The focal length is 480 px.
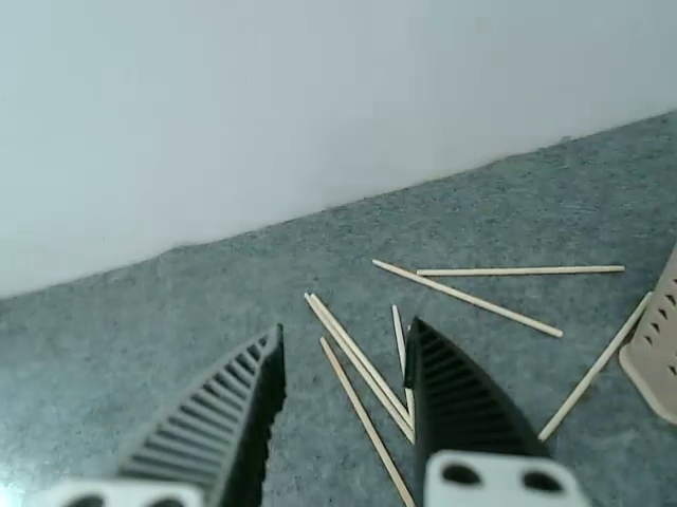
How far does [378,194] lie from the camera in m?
0.59

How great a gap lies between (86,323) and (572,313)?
0.47 m

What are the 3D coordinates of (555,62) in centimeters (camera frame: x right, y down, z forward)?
(24.7, -21.6, 53.9)

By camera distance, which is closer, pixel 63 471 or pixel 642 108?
pixel 63 471

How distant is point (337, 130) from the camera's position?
1.718ft

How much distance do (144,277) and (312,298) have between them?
20.0 centimetres

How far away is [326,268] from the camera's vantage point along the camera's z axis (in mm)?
507

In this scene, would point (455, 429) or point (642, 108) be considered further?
point (642, 108)

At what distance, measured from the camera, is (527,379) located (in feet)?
1.27

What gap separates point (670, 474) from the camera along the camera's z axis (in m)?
0.33

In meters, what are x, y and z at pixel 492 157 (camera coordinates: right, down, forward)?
(0.196, -0.122, 0.603)

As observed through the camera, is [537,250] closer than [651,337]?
No

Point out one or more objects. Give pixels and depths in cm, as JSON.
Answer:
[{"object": "chopsticks", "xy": [360, 364], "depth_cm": 41.5}]

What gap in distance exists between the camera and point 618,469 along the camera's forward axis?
332 mm

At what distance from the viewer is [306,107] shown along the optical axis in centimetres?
49.7

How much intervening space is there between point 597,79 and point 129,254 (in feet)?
1.92

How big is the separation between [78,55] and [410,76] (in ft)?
1.03

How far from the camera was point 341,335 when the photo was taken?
44.0 cm
